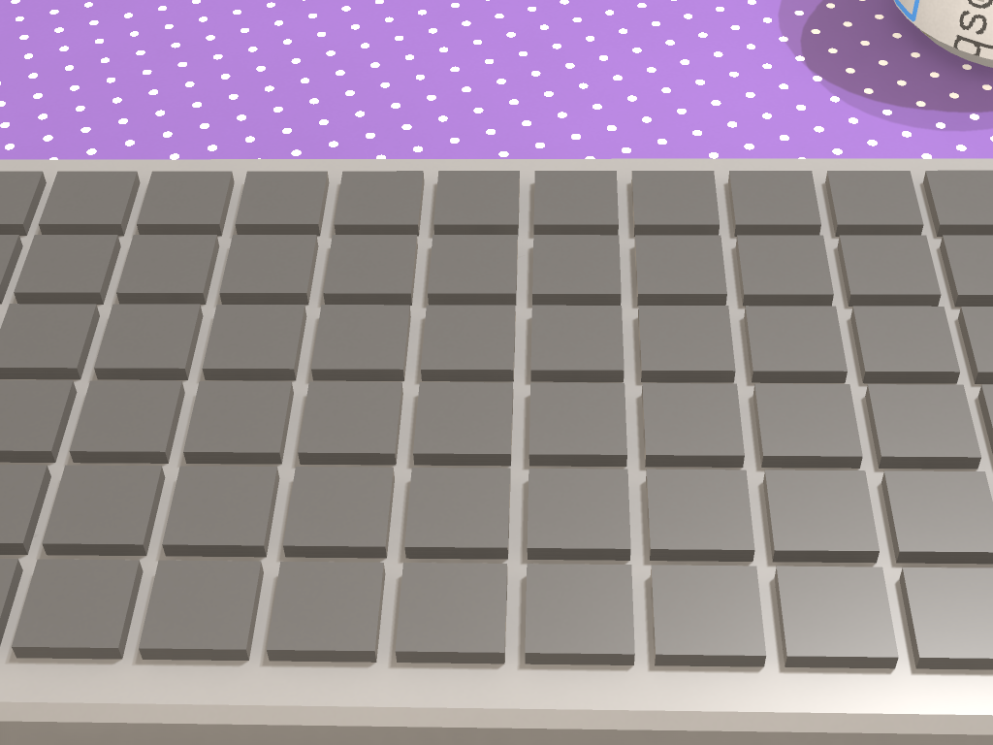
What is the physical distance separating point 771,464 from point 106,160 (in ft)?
0.492

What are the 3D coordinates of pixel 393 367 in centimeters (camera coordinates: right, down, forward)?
(-1.8, -0.1, 26.1)

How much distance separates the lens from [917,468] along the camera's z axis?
0.246m

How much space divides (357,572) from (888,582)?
8.1cm

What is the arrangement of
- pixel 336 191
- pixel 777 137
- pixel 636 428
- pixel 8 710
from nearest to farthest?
pixel 8 710 → pixel 636 428 → pixel 336 191 → pixel 777 137

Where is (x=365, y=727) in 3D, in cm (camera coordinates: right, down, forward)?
(-1.9, 5.1, 21.8)

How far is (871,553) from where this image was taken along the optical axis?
0.759 ft

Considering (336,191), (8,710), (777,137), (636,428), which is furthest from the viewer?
(777,137)

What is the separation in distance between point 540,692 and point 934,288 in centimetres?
10.8

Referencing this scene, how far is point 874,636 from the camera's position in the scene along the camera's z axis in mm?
220

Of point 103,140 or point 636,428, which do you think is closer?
point 636,428

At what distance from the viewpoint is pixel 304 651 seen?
0.222 metres

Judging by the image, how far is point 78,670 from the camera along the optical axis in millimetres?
223

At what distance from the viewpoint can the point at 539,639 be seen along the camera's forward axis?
8.72 inches

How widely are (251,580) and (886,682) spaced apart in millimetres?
96

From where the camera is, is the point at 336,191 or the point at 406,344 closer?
the point at 406,344

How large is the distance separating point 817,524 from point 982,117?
0.138 meters

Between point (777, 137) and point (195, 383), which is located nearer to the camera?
point (195, 383)

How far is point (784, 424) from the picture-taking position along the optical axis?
249 mm

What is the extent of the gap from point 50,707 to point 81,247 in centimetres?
9.8

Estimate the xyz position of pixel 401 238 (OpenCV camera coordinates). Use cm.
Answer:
(-1.8, -2.5, 28.4)

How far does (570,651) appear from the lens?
0.220 m

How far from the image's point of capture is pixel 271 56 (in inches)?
13.97
